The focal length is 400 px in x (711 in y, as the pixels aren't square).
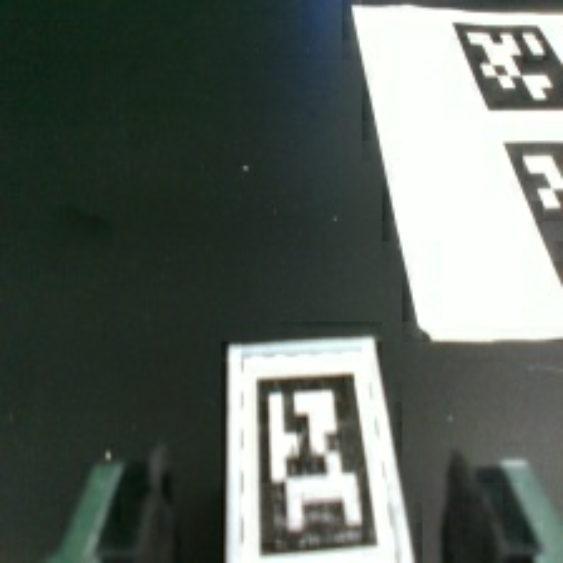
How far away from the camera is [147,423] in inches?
4.22

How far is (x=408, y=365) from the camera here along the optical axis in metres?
0.118

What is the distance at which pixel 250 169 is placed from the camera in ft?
0.505

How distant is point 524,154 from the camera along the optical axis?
6.47 inches

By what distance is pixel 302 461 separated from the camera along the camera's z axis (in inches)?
2.80

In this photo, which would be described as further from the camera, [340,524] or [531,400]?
[531,400]

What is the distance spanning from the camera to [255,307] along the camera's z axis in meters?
0.125

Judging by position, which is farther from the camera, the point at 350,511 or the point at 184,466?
the point at 184,466

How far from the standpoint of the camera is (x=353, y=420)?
7.5 centimetres

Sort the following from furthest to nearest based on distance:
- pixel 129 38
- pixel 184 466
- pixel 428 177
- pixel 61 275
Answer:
pixel 129 38, pixel 428 177, pixel 61 275, pixel 184 466

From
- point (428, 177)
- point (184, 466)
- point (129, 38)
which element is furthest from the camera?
point (129, 38)

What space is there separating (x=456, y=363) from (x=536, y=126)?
0.308 ft

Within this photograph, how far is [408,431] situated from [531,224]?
7.6 centimetres

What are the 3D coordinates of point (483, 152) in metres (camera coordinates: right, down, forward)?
(0.081, -0.029, 0.164)

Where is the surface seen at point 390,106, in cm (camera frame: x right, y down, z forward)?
(4.7, -4.2, 17.6)

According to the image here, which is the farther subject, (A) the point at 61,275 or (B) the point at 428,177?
(B) the point at 428,177

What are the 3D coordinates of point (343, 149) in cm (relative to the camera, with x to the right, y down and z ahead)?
(2.3, -2.9, 16.1)

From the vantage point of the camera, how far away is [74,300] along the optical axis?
12.3 cm

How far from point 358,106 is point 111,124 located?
104mm

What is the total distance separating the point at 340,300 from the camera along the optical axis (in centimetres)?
12.8

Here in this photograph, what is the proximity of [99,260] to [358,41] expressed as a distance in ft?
0.443

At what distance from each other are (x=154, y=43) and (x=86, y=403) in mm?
116
